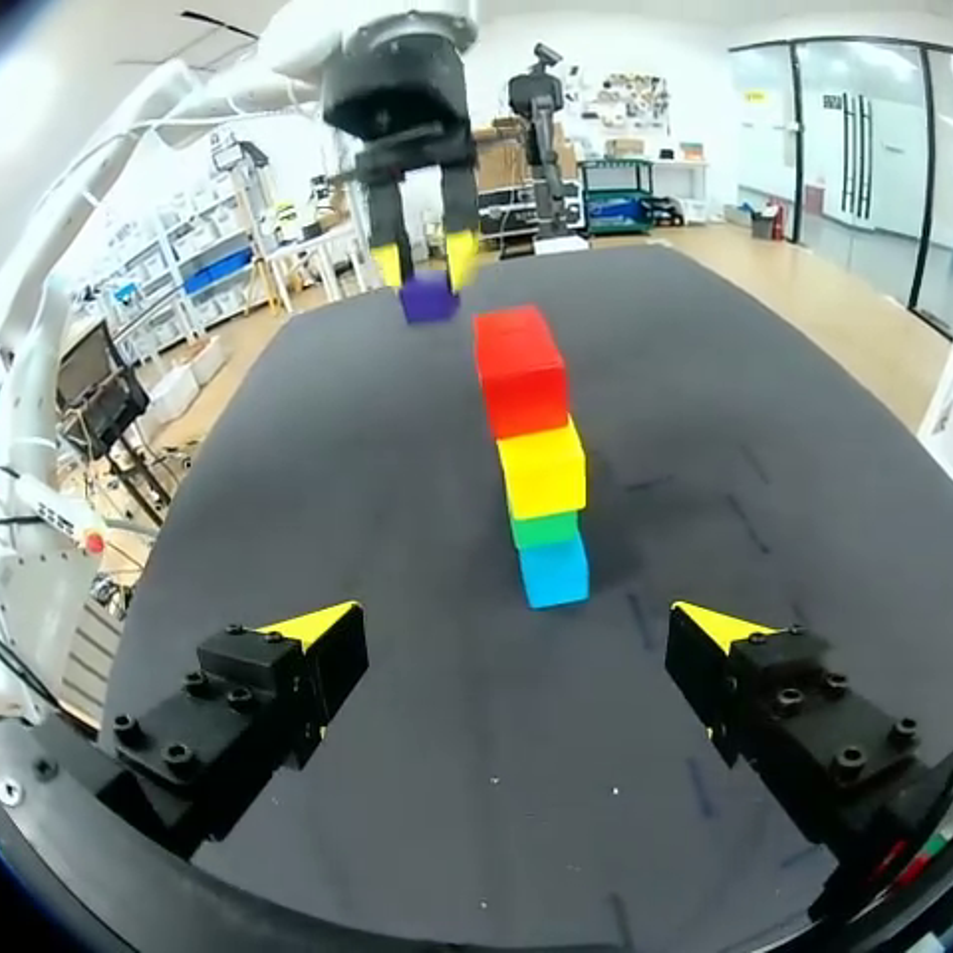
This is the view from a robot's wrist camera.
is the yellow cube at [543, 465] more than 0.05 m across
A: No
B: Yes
A
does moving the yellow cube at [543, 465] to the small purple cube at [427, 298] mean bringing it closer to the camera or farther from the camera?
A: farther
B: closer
A
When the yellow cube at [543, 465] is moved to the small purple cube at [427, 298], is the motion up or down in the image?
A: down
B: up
B
